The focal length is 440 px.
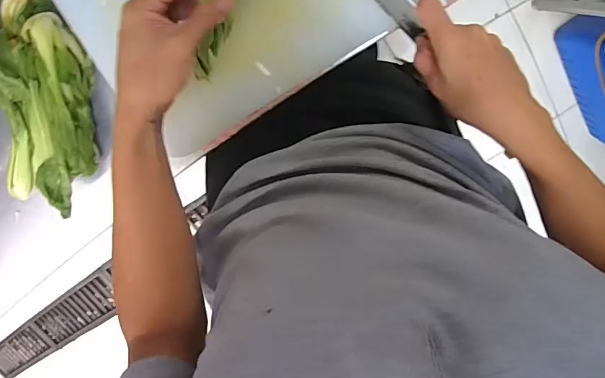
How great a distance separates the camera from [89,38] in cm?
40.5

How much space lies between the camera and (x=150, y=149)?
0.34 m

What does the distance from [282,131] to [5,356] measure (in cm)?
225.8

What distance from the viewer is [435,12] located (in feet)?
1.10

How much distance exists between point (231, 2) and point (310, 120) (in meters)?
0.26

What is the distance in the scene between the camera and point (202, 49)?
0.38 metres

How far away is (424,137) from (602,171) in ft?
4.96

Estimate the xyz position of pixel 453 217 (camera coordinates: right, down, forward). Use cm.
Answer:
(9.6, 1.9, 26.9)

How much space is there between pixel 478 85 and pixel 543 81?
121.8 cm

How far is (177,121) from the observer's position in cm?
43.2

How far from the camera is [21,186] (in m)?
0.45

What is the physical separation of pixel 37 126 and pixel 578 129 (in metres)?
1.58

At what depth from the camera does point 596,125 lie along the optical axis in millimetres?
1254

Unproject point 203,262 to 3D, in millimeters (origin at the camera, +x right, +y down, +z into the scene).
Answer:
(-101, 75, 439)

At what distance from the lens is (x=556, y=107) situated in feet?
4.33

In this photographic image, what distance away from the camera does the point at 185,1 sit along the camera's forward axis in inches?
13.86

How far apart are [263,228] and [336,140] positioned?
10.5 centimetres

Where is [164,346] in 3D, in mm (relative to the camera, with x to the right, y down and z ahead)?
(-121, 137, 356)
